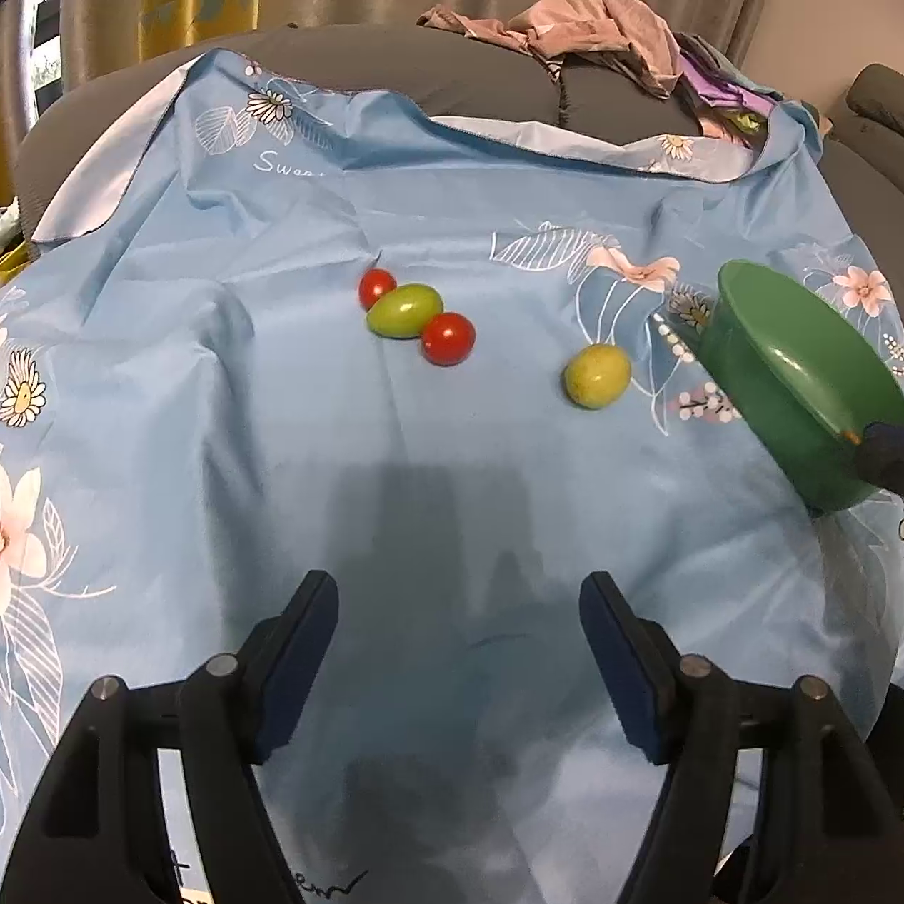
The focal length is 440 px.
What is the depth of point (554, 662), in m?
0.16
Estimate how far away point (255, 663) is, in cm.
7.3
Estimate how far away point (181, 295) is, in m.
0.21
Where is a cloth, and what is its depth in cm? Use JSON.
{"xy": [183, 381], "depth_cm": 18.7}
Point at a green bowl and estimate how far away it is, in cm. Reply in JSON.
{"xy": [805, 381], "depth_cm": 30.0}
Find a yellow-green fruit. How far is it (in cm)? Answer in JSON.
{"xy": [595, 378], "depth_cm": 23.0}
